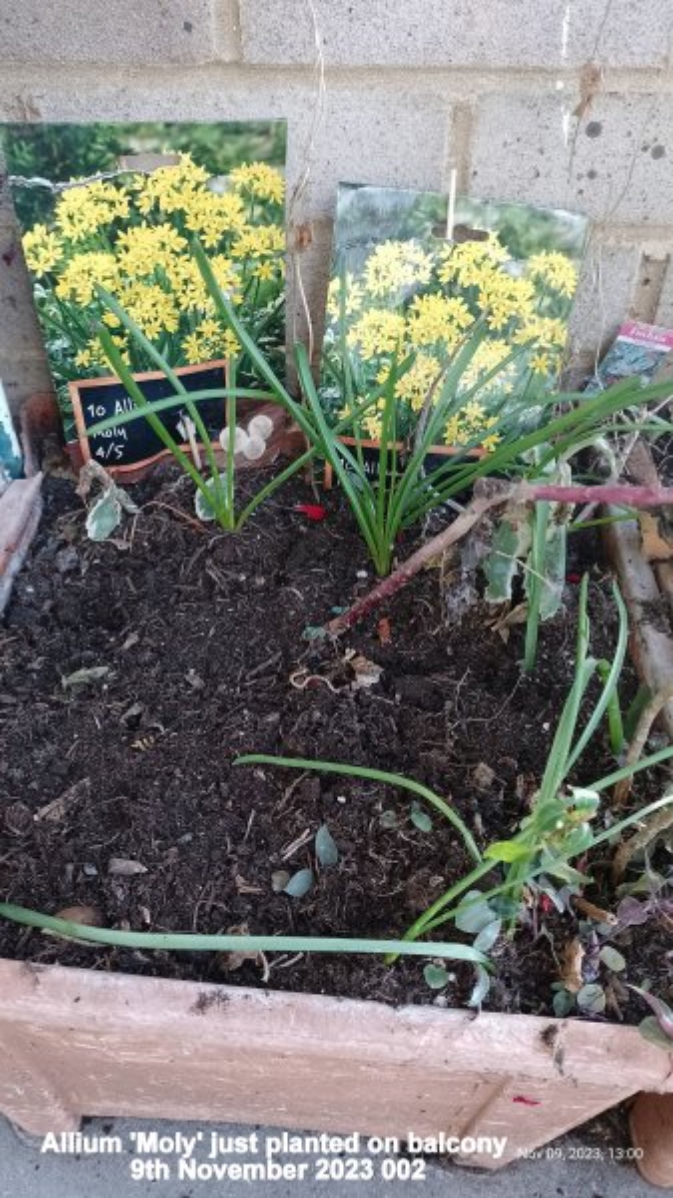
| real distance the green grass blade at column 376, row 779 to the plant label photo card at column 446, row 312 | 8.4 inches. |
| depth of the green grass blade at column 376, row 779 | 22.5 inches. |
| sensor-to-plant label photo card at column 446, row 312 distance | 25.5 inches. |
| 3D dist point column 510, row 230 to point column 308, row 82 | 4.2 inches. |
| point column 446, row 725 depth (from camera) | 23.3 inches. |
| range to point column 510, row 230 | 25.1 inches. |
